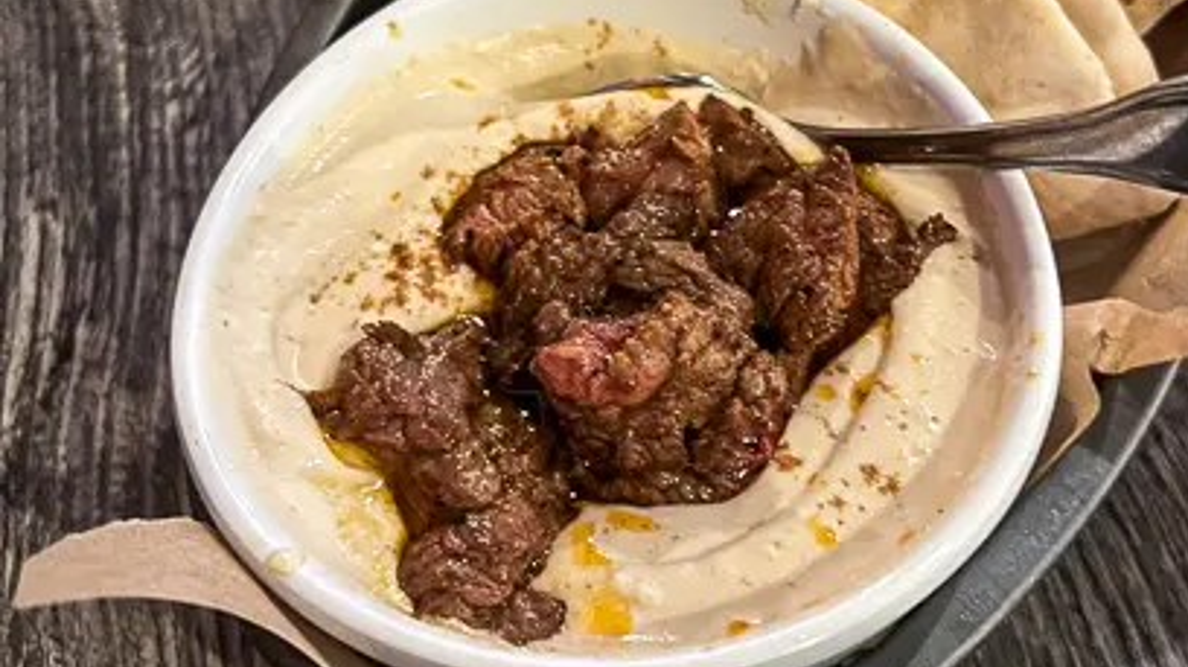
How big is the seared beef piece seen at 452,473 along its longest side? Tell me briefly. It's about 58 mm long.
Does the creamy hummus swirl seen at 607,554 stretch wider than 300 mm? no
